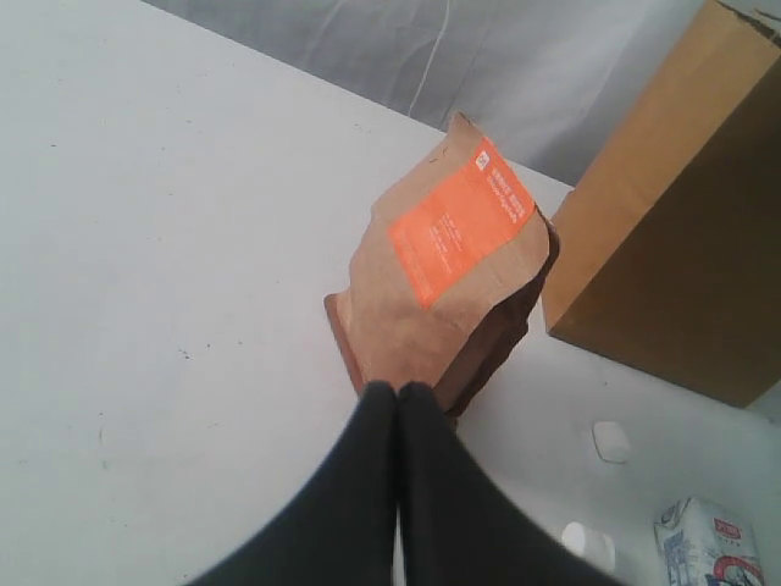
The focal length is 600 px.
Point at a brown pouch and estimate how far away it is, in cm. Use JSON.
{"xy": [446, 267], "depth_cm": 33.8}
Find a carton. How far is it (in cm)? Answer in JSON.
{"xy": [714, 556], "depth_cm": 37.1}
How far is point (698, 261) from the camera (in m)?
0.447
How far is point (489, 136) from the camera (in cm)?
87.0
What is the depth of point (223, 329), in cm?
39.4
